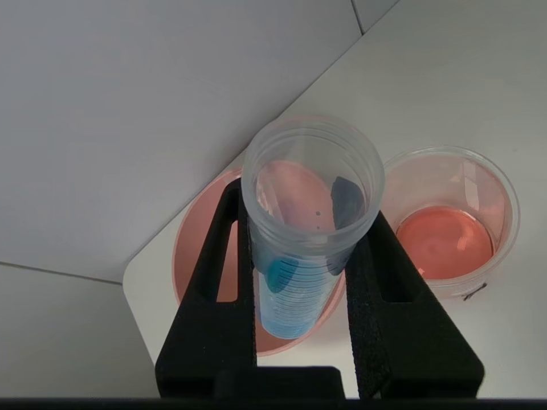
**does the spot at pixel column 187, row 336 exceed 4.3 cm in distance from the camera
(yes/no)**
yes

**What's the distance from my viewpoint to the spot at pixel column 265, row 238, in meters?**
0.10 m

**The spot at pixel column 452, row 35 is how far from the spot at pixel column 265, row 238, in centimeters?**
35 cm

